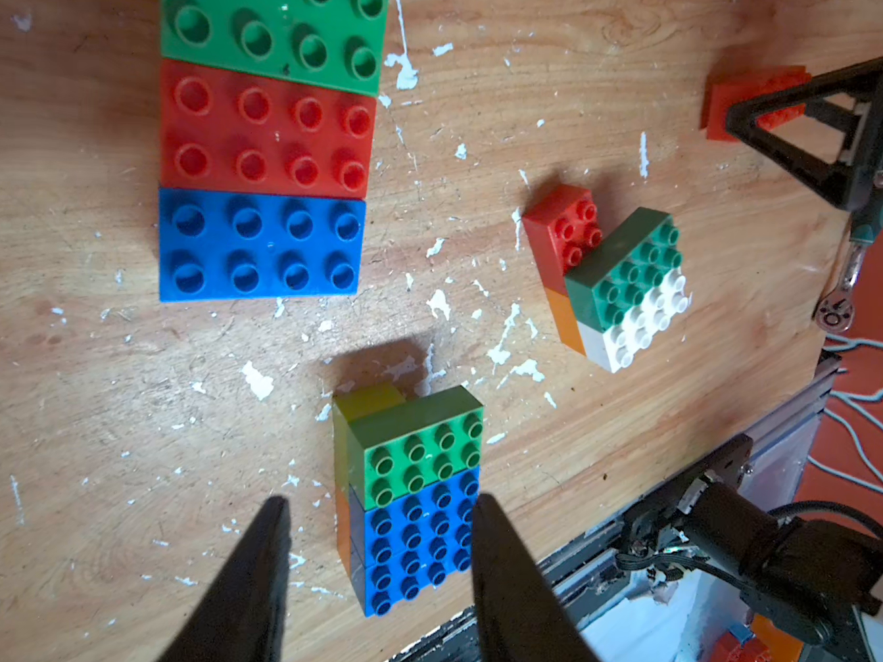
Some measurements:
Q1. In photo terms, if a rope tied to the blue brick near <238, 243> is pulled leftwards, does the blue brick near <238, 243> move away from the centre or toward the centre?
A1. Away from the centre

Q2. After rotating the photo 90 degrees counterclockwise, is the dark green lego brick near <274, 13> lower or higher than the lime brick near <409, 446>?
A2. Lower

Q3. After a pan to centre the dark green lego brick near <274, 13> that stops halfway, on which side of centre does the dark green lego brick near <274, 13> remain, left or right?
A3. Left

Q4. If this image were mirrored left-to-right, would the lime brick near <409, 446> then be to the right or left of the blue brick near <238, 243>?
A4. Left

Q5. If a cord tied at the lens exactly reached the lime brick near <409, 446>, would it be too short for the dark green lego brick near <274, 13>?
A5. No

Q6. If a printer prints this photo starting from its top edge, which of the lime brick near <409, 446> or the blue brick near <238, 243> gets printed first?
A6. The blue brick

